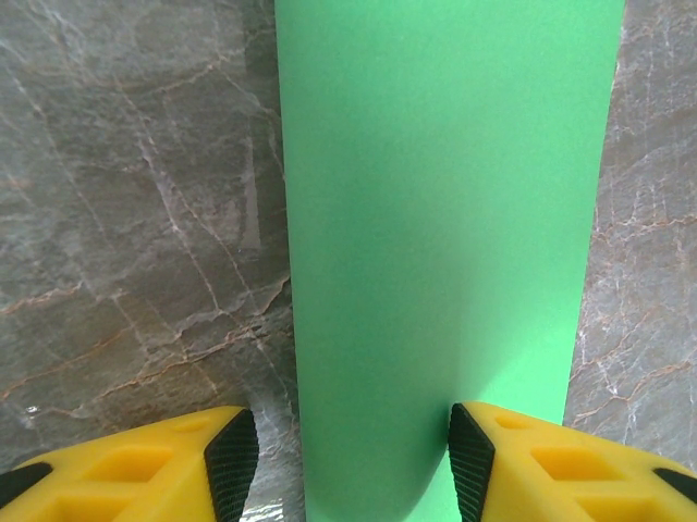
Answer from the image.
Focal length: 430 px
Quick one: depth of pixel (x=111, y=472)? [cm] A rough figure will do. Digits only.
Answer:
7
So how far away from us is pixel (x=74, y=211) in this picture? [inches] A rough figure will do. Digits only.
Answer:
3
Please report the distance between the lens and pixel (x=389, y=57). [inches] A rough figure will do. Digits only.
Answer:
3
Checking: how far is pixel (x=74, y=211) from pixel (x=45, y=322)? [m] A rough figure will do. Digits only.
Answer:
0.02
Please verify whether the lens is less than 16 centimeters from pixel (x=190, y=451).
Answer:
Yes.
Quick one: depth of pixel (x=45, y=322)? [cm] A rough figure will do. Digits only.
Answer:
7
